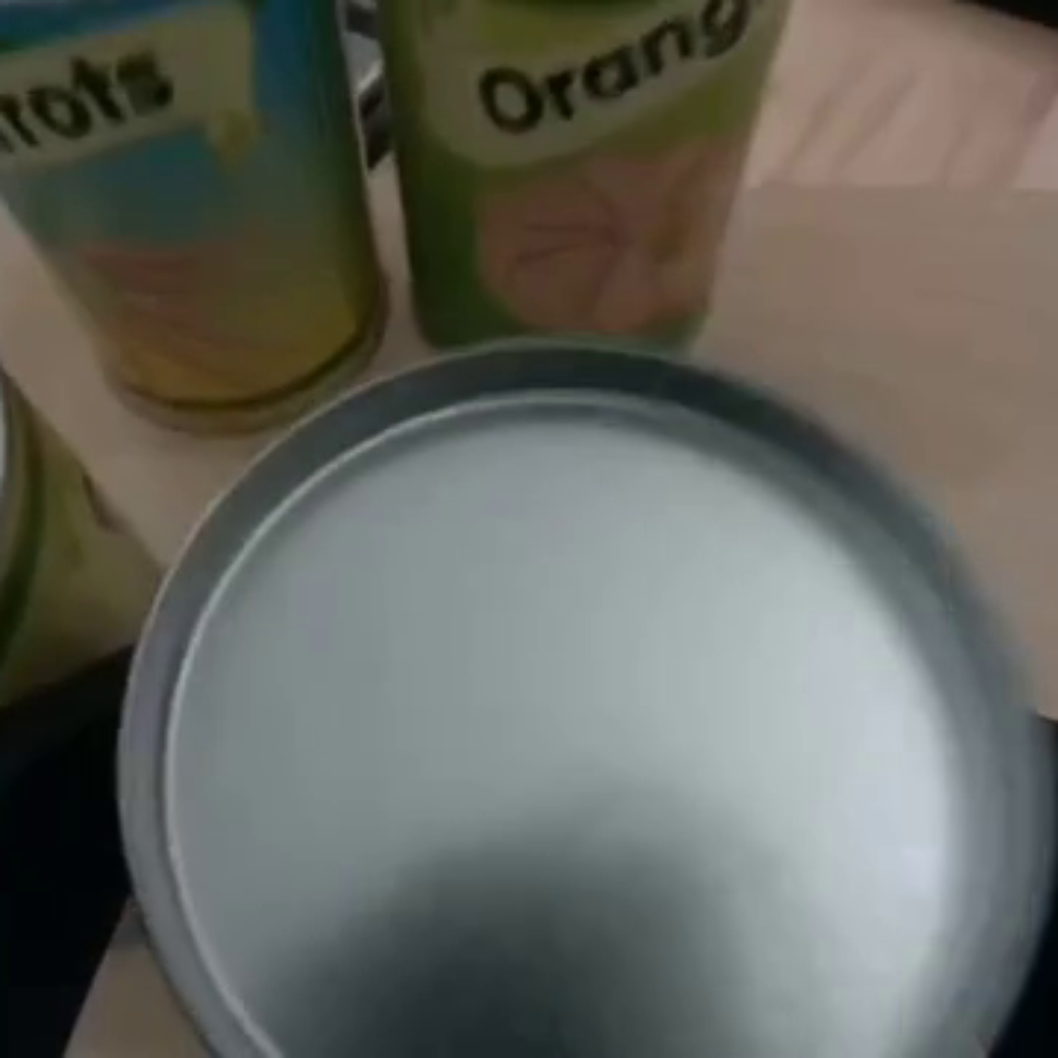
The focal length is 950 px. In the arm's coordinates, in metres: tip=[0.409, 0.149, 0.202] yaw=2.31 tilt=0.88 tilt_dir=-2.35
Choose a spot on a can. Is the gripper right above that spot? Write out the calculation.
Can: pixel (580, 706)
Spot straight below the gripper: (525, 704)
Gap right in the image ≈ 0.004 m
Gap up in the image ≈ -0.012 m
Image right, in the arm's axes = (cos(yaw), sin(yaw)) = (cos(2.31), sin(2.31)) = (-0.674, 0.739)
Image up, in the arm's axes = (-sin(yaw), cos(yaw)) = (-0.739, -0.674)
Move = gap right × image right + gap up × image up = 0.004 × (-0.674, 0.739) + (-0.012) × (-0.739, -0.674) = (0.006, 0.011) m
Goal = tip + move = (0.409, 0.149) + (0.006, 0.011) = (0.415, 0.160) m
Distance to move = √(0.006² + 0.011²) = 0.013 m
Lined up (within 0.02 m)? 0.013 < 0.02, so yes
